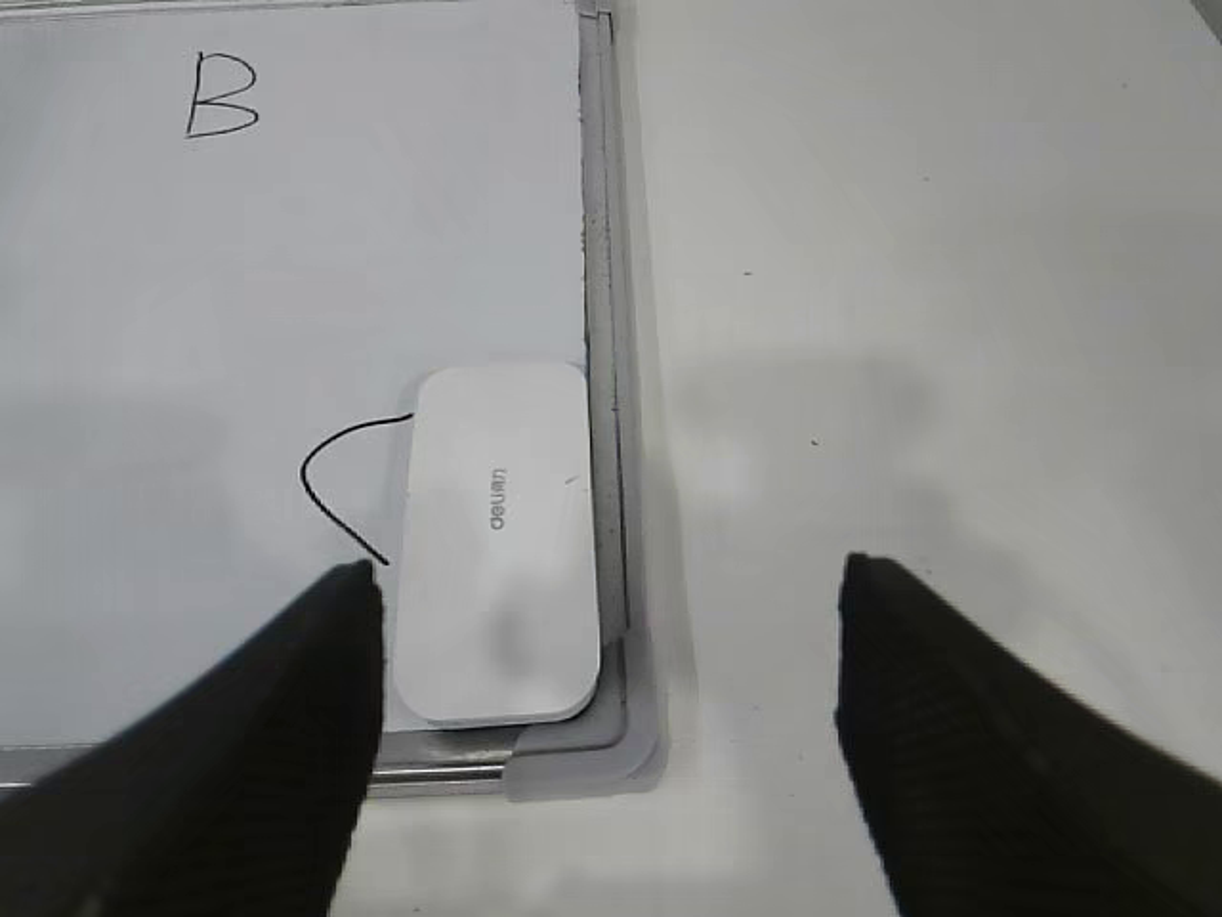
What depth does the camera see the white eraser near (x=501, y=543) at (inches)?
11.6 inches

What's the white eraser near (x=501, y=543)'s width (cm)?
6.2 centimetres

